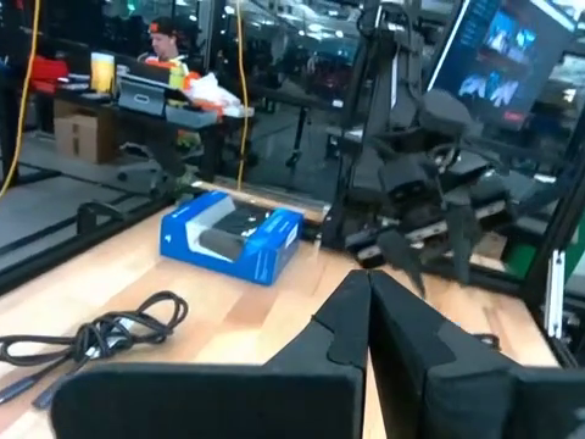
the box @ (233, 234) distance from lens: 0.6 m
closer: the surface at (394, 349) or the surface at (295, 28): the surface at (394, 349)
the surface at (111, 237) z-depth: 0.7 m
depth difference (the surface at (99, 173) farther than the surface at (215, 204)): 2.6 m
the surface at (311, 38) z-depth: 3.4 m
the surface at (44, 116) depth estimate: 3.8 m
